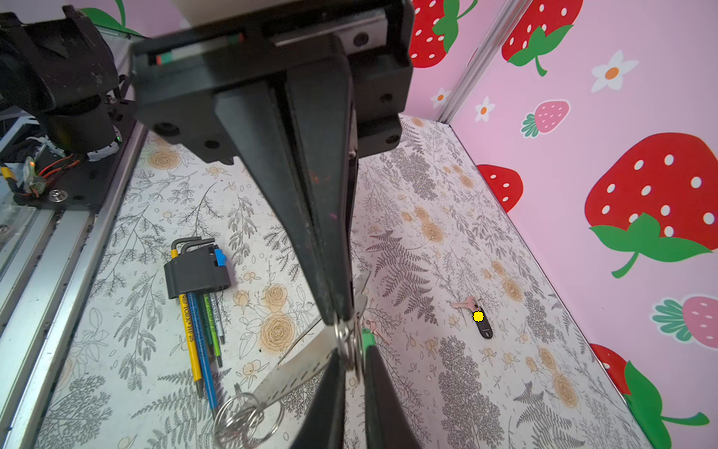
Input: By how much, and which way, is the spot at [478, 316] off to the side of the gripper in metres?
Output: right by 0.198 metres
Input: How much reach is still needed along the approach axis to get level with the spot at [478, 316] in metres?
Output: 0.226 metres
